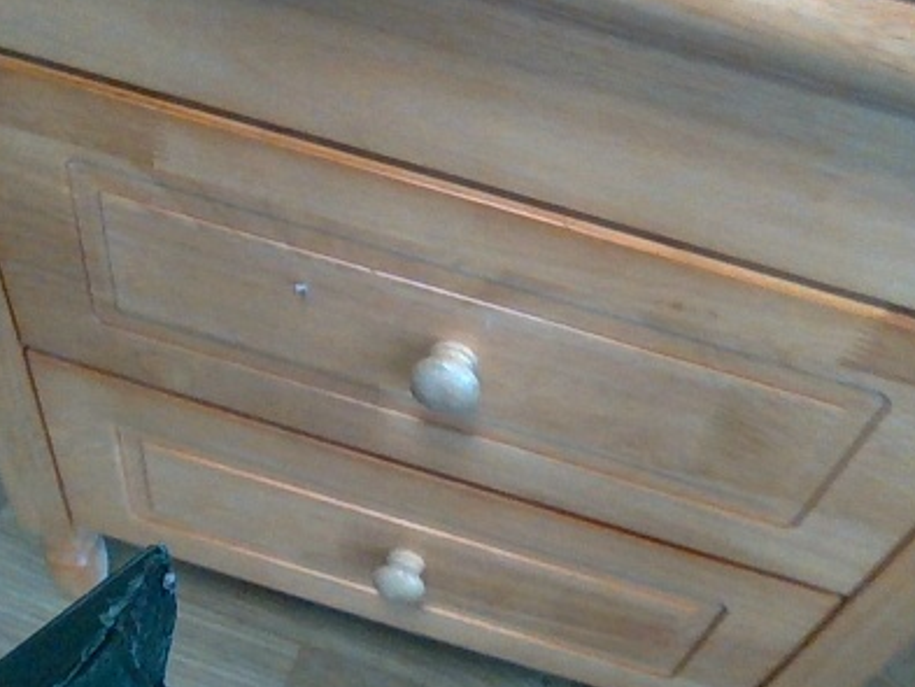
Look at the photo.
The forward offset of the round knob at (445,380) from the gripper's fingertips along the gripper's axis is 20 centimetres.
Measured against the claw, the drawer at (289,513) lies left.
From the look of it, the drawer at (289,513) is 45 centimetres from the camera.
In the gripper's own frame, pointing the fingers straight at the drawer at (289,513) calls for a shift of 9 centimetres to the left and 22 centimetres down.
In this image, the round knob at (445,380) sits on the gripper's left.
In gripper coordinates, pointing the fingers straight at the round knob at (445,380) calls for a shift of 2 centimetres to the left and 10 centimetres down.
